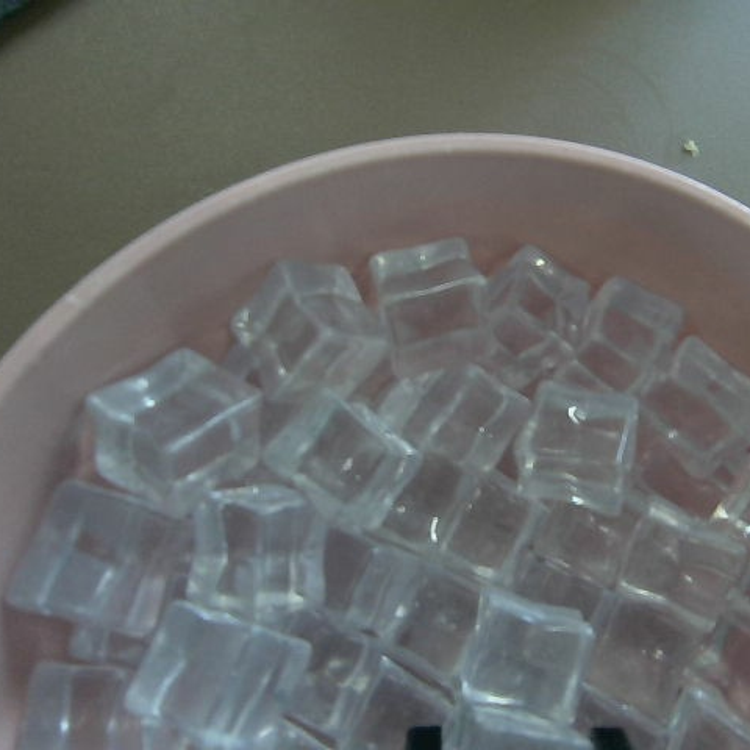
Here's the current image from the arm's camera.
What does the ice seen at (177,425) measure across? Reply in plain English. Around 3.2 cm, I'd say.
